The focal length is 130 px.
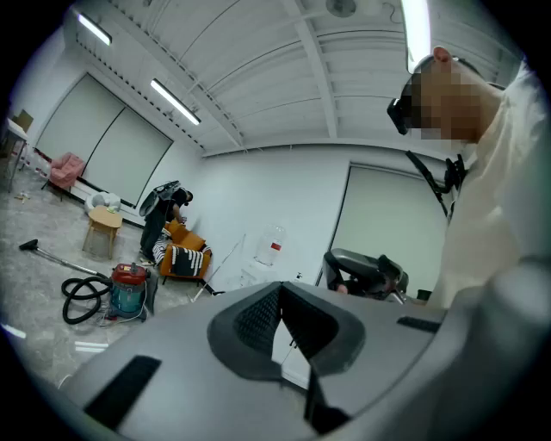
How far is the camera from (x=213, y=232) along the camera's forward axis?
7.080ft

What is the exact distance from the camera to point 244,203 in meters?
2.078

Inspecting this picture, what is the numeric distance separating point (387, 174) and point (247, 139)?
264.5cm

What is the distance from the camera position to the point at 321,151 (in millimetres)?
1799

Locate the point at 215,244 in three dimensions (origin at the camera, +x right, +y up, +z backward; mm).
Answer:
(-1020, -406, -2024)

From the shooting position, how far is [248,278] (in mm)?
1239

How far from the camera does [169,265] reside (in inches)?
53.06

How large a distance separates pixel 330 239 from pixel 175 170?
13.842ft

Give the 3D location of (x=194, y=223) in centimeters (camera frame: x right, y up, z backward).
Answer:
(-179.3, -8.2, -253.6)

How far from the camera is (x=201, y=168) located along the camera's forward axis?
3505 mm

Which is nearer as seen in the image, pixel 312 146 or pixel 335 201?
pixel 335 201

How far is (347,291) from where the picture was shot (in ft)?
0.507

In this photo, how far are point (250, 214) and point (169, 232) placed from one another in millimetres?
1870

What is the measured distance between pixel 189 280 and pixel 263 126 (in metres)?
2.930

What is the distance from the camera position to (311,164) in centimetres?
179.7

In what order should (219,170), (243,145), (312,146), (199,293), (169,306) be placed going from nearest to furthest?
(169,306) → (199,293) → (312,146) → (243,145) → (219,170)

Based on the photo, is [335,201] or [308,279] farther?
[335,201]
